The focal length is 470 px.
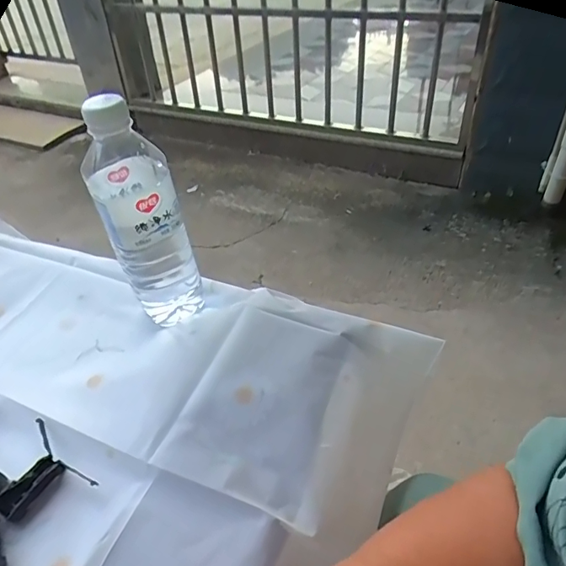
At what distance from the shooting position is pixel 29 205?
5.214 ft

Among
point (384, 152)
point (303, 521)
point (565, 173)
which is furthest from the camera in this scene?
point (384, 152)

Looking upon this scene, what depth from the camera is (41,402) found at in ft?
1.306

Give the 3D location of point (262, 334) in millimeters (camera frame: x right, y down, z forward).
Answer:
(-18, 46, 420)

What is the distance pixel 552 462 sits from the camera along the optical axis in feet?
0.929

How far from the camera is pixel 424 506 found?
11.98 inches

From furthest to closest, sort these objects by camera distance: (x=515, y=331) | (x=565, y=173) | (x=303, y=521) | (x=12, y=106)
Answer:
(x=12, y=106) > (x=565, y=173) > (x=515, y=331) > (x=303, y=521)

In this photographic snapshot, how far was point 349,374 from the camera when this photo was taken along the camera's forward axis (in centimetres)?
40.1

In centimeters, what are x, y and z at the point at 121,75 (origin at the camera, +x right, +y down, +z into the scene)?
(-70.5, -90.7, 206.1)

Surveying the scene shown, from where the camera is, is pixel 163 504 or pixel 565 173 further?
pixel 565 173

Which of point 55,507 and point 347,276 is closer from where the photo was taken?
point 55,507

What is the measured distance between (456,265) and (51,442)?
118.6 cm

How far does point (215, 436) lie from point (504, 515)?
0.667ft

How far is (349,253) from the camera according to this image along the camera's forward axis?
1405 millimetres

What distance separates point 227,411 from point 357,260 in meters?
1.035

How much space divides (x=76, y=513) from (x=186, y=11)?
1774 mm

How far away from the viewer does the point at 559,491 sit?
0.263m

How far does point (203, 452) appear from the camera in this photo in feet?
1.163

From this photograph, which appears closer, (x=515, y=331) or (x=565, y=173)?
(x=515, y=331)

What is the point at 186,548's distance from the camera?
1.014 feet

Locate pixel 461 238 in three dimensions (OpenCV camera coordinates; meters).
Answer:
(0.527, -0.131, 1.393)

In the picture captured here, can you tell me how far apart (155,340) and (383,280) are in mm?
955

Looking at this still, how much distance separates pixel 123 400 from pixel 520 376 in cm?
90.5
